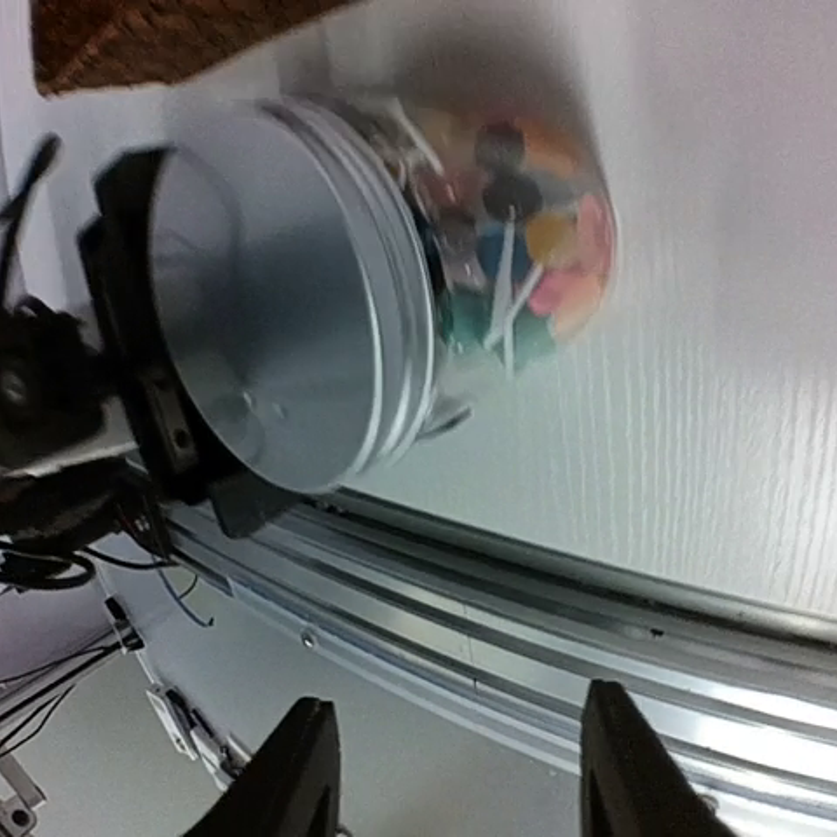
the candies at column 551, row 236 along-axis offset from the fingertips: 9 cm
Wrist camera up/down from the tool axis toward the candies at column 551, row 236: up
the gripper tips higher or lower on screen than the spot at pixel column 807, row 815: higher
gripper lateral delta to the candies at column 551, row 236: right: 3 cm
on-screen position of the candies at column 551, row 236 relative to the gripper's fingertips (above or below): above
